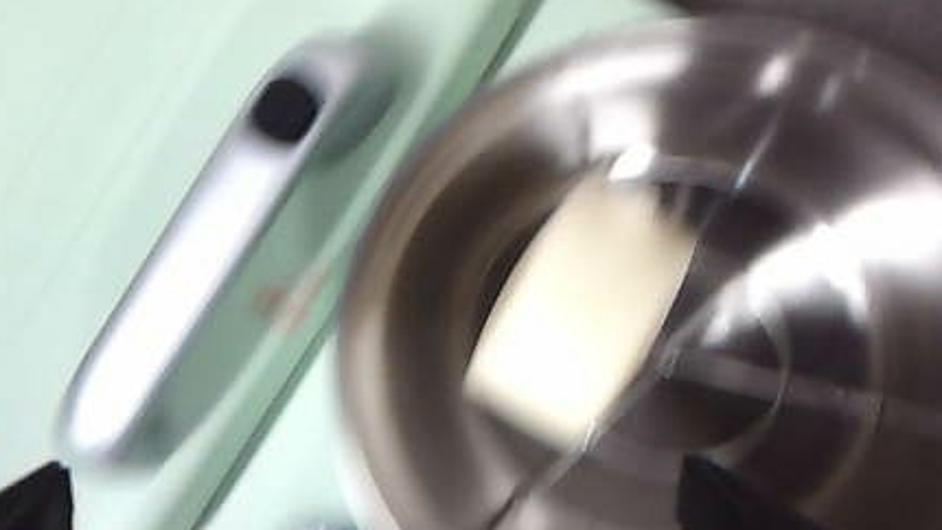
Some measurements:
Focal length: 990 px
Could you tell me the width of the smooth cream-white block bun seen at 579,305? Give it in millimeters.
Just about 36 mm.
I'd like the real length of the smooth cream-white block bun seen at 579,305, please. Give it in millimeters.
Approximately 65 mm.
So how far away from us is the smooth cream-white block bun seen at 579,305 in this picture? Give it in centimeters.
That's 23.1 cm.
